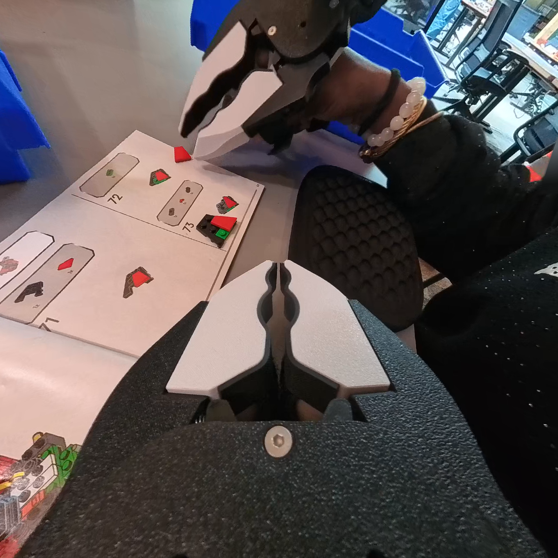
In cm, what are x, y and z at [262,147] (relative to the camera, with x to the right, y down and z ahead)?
(-1.8, -14.9, 26.5)

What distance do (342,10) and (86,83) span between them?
0.24m

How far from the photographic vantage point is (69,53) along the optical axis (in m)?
0.24

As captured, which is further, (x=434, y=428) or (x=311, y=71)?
(x=311, y=71)

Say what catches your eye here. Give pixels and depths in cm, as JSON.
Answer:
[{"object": "open instruction booklet", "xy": [105, 271], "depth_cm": 14.7}, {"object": "green stud", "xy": [223, 234], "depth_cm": 18.4}]

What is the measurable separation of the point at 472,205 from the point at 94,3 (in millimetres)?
538

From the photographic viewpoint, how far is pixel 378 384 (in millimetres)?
64

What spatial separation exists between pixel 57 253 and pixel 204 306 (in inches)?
4.78

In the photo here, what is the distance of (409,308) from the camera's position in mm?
191

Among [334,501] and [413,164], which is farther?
[413,164]

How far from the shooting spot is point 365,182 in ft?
0.85

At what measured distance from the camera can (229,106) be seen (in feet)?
0.59

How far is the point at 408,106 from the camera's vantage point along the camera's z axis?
207 mm

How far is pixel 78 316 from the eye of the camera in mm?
131

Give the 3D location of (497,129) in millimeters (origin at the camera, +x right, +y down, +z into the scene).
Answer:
(3040, -2081, 3258)

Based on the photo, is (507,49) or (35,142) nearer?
(35,142)

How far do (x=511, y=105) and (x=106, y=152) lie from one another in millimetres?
5632

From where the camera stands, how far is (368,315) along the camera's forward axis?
8.8cm
